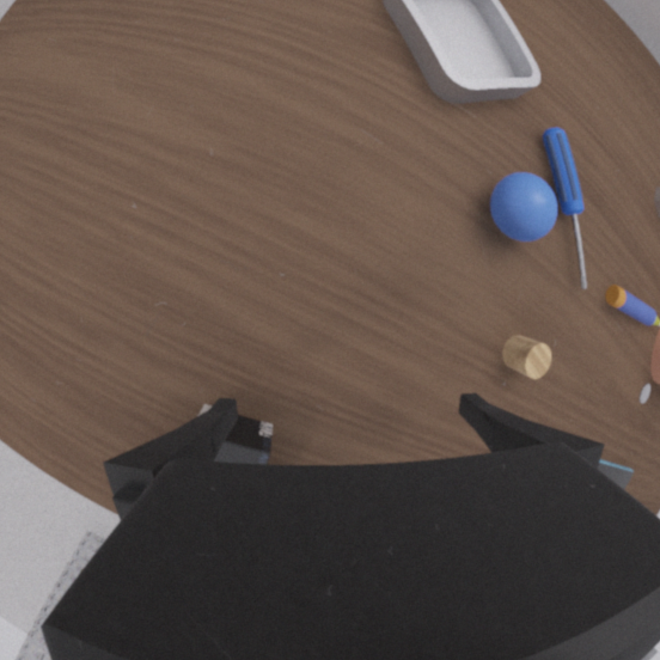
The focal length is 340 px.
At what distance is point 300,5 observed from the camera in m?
0.15

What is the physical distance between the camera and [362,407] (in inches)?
8.02

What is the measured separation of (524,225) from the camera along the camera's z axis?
160mm

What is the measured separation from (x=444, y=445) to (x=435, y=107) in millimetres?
228

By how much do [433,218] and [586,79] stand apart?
0.769ft

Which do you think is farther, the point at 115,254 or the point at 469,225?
the point at 469,225

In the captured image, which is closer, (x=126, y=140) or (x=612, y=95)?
(x=126, y=140)

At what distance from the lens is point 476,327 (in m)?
0.20

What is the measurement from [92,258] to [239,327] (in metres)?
0.10

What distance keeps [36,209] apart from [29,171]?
0.03 m

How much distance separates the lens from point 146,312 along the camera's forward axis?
6.94 inches

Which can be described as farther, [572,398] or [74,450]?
[572,398]

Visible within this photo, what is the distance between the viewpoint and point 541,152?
0.19m

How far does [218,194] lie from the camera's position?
169 millimetres

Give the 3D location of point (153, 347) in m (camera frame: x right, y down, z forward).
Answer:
(-0.105, 0.010, 0.180)

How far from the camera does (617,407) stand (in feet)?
0.80

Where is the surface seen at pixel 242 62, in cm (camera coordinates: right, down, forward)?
(-5.4, -16.3, 15.4)
